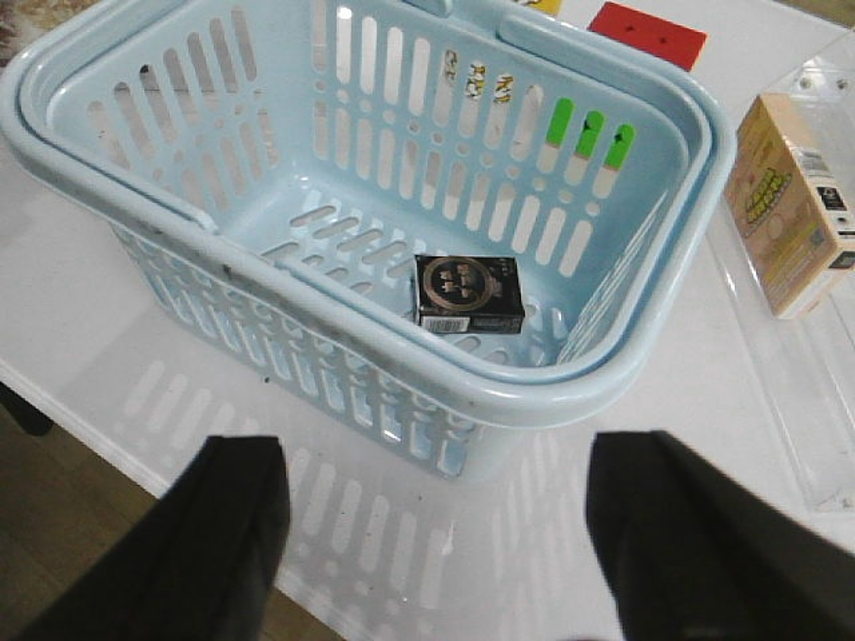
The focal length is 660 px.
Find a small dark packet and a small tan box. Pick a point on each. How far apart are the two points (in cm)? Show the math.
Small dark packet: pixel (468, 294), depth: about 43.8 cm
Small tan box: pixel (794, 217), depth: about 46.2 cm
Difference in the image plane: about 23.5 cm
Depth difference = 46.2 - 43.8 = 2.4 cm
Straight-line distance = sqrt(difference in the image plane^2 + depth difference^2) = sqrt(23.5^2 + 2.4^2) = 23.6 cm
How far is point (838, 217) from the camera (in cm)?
43.4
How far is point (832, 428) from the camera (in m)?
0.445
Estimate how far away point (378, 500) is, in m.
0.393
